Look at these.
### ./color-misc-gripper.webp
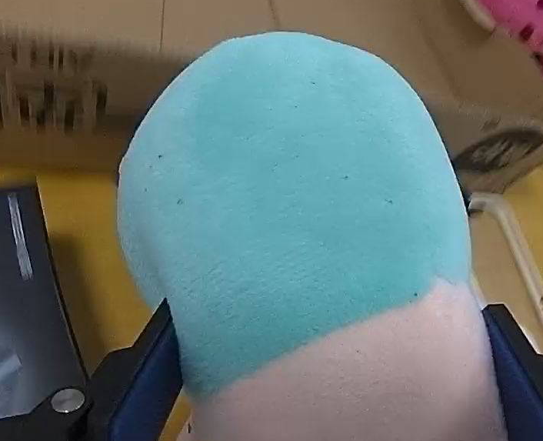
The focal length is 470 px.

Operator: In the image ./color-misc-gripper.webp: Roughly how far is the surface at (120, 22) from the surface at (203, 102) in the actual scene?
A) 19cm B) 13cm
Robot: A)
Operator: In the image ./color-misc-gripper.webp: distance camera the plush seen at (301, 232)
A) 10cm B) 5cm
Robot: A)
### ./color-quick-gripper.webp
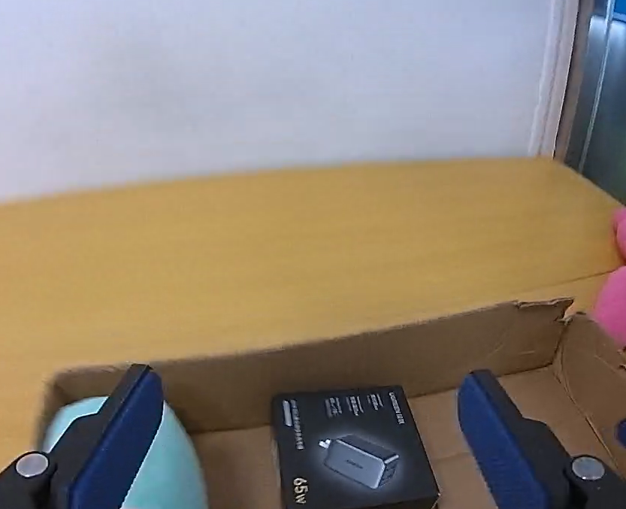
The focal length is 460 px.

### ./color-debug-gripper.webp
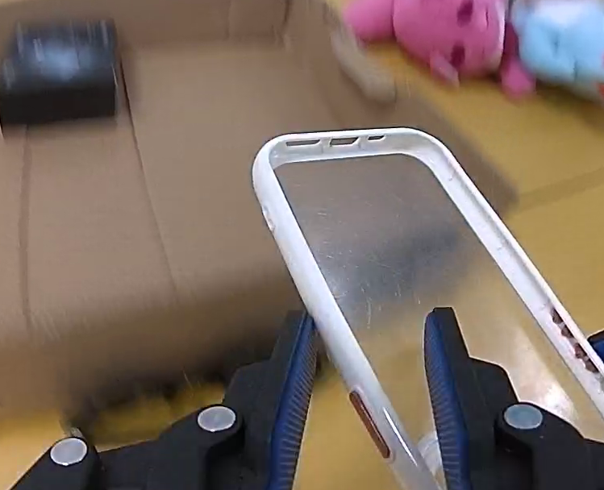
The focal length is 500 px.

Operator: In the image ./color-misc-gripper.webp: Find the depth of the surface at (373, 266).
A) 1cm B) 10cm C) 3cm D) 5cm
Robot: B)
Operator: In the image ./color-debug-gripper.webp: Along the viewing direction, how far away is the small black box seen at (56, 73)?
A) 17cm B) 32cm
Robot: B)
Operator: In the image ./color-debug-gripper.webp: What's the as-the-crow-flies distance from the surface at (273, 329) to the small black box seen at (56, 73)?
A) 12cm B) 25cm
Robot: B)
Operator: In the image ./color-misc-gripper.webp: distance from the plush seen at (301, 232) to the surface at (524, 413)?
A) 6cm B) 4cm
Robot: A)
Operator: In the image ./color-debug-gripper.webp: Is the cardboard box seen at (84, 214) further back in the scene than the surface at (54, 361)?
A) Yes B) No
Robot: A)
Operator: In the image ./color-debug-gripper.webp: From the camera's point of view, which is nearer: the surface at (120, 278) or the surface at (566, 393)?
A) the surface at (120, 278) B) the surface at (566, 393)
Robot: B)
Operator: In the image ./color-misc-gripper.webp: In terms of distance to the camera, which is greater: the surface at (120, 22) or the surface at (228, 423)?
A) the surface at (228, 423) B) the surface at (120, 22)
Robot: B)
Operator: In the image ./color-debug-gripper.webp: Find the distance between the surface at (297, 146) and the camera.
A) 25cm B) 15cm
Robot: B)
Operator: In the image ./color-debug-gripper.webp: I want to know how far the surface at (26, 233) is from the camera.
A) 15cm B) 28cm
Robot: B)
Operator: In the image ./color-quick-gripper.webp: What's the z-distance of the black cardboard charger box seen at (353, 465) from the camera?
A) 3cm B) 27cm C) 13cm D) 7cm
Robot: B)
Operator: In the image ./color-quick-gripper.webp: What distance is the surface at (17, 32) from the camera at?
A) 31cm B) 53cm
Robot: B)
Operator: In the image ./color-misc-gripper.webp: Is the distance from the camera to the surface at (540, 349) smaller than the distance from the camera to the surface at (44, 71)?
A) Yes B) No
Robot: B)
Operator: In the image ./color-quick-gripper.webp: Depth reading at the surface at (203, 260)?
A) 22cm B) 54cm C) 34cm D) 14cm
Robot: B)
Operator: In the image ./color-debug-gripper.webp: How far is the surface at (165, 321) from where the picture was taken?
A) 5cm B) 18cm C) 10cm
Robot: B)
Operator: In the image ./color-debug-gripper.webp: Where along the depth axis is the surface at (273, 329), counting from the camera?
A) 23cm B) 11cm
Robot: A)
